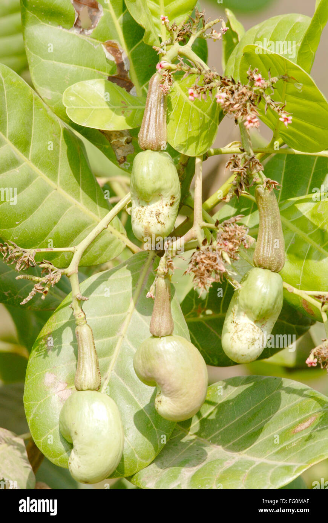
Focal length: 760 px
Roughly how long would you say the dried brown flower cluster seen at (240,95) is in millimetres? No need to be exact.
It comes to about 44 mm.
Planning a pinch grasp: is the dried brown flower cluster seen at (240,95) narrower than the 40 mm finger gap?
yes
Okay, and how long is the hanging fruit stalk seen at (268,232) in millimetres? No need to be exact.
I'd put the hanging fruit stalk seen at (268,232) at 33 mm.
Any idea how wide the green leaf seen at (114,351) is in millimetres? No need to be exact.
Approximately 57 mm.
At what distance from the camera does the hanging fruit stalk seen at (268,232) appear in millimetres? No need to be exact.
The hanging fruit stalk seen at (268,232) sits about 299 mm away.
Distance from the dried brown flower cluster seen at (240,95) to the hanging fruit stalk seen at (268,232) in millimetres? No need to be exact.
Estimated: 54 mm.
